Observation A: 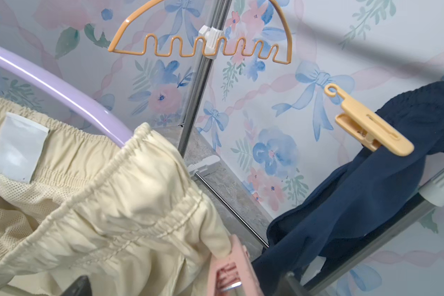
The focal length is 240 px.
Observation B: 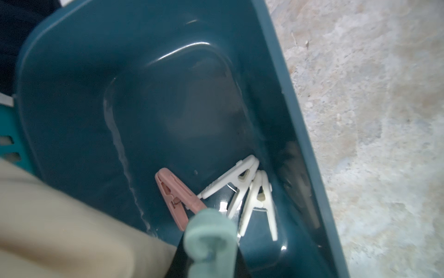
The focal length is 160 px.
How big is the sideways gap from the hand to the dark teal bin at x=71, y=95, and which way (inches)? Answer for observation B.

left 4.6

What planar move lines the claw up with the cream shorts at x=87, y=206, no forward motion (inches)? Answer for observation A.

left 2.0 / up 0.6

